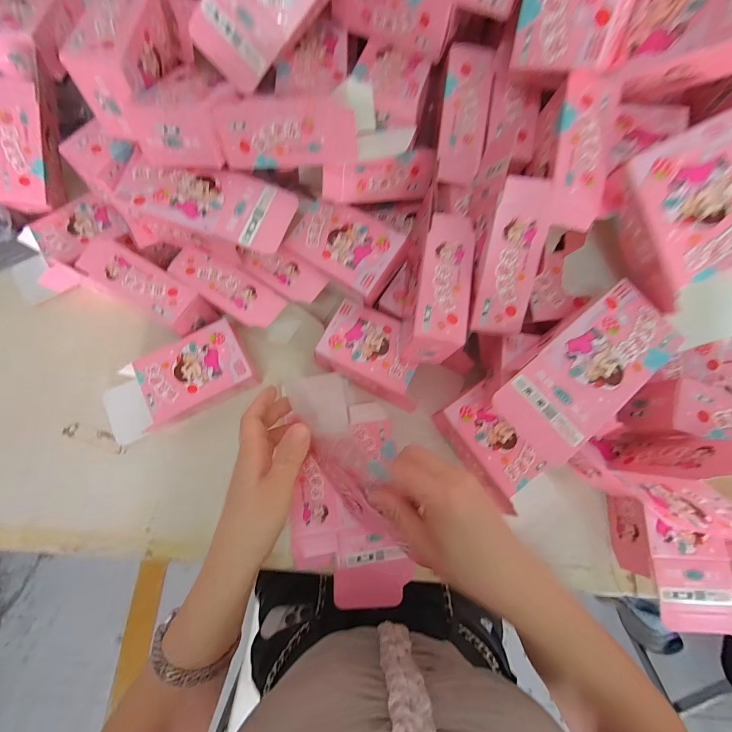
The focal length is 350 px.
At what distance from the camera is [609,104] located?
0.957 ft

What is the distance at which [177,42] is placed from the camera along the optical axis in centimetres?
35.6

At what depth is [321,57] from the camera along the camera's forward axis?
352 millimetres

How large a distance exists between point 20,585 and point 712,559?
1.49 metres

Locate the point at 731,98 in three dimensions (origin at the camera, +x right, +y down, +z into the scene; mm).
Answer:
(328, -240, 314)

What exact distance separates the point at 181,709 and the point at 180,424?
0.768 ft

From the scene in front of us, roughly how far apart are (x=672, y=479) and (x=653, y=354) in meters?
0.10

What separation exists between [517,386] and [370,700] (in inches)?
9.38

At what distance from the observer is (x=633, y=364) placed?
0.912 feet

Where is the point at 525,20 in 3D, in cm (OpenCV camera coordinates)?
(12.8, -27.6, 28.0)

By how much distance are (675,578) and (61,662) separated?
146.9 centimetres

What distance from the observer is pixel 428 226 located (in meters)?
0.33

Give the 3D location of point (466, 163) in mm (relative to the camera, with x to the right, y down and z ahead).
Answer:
(98, -198, 341)

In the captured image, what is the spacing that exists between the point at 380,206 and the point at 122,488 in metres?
0.43

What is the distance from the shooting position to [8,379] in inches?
15.40

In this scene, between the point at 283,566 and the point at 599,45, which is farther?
the point at 283,566

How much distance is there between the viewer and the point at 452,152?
13.36 inches

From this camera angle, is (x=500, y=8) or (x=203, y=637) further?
(x=500, y=8)

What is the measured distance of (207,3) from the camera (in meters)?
0.30

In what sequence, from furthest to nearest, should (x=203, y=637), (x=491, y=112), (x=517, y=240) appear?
(x=491, y=112) > (x=517, y=240) > (x=203, y=637)

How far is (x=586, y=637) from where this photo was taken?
265 millimetres

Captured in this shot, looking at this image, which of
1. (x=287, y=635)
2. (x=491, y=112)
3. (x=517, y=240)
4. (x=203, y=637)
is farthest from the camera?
(x=287, y=635)

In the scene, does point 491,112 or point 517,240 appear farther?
point 491,112
